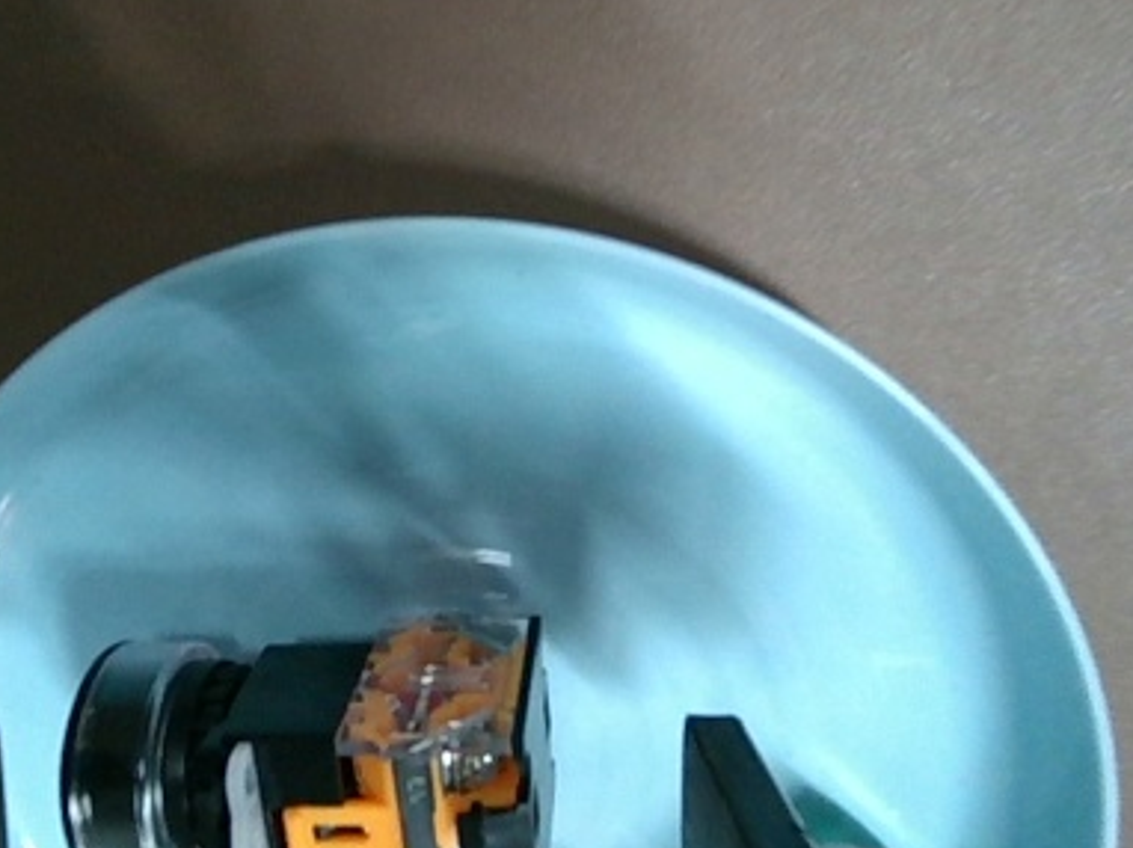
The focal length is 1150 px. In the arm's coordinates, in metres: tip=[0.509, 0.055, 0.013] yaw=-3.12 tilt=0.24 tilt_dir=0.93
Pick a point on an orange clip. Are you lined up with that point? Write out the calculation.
Orange clip: at (390, 831)
Where the gripper would land: (349, 747)
Gap right in the image ~ 0.009 m
Gap up in the image ~ 0.002 m
Image right, in the arm's axes = (cos(yaw), sin(yaw)) = (cos(-3.12), sin(-3.12)) = (-1.000, -0.022)
Image up, in the arm's axes = (-sin(yaw), cos(yaw)) = (0.022, -1.000)
Move = gap right * image right + gap up * image up = 0.009 * (-1.000, -0.022) + 0.002 * (0.022, -1.000) = (-0.009, -0.002) m
New position = tip + move = (0.509, 0.055) + (-0.009, -0.002) = (0.500, 0.053) m
Length of the move = sqrt((-0.009)**2 + (-0.002)**2) = 0.009 m
Lined up (within 0.02 m)? 0.009 < 0.02, so yes
